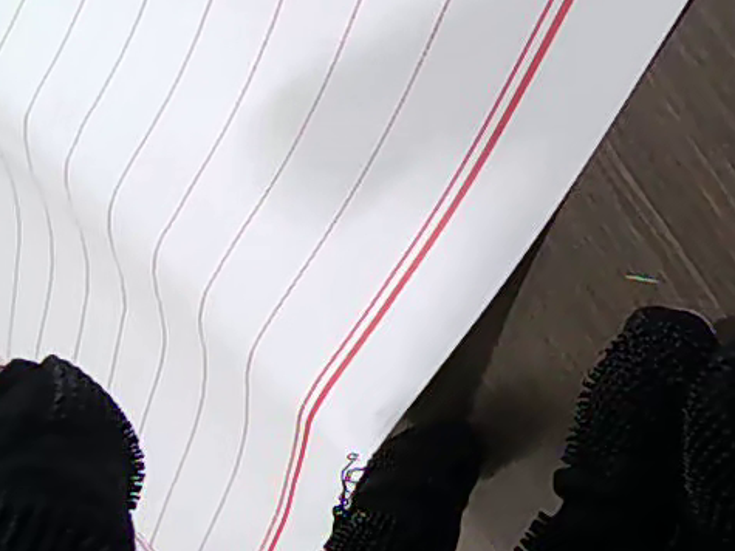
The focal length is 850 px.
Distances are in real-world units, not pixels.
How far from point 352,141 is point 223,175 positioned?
0.036 metres

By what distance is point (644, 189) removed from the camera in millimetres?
123

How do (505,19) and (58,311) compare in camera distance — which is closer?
(505,19)

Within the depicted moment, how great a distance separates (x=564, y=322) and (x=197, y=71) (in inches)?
3.56

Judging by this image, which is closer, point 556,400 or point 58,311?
point 556,400

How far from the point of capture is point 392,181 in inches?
6.04

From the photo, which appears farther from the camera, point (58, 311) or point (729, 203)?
point (58, 311)

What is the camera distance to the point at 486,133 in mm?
138

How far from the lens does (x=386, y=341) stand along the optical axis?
16.6cm

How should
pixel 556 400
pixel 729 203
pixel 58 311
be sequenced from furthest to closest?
pixel 58 311 → pixel 556 400 → pixel 729 203

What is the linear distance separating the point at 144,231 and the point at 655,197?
4.86 inches

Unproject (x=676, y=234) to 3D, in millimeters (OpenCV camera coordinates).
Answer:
(46, -6, 122)

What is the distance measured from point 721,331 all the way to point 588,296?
22 millimetres

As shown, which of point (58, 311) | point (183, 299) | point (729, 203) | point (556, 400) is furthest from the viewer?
point (58, 311)

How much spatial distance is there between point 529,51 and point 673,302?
4.4 cm

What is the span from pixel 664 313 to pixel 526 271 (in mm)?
26

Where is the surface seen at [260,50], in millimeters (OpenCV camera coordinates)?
(-19, -42, 164)

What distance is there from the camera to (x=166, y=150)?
189 mm

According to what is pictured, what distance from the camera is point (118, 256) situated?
0.702ft

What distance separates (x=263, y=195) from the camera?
0.175m

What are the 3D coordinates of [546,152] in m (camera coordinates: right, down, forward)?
(0.029, -0.019, 0.132)

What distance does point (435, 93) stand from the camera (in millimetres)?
142

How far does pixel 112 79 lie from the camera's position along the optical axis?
192 millimetres
